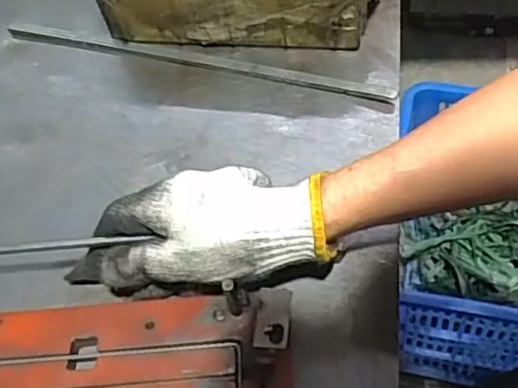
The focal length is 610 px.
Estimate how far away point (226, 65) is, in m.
0.53
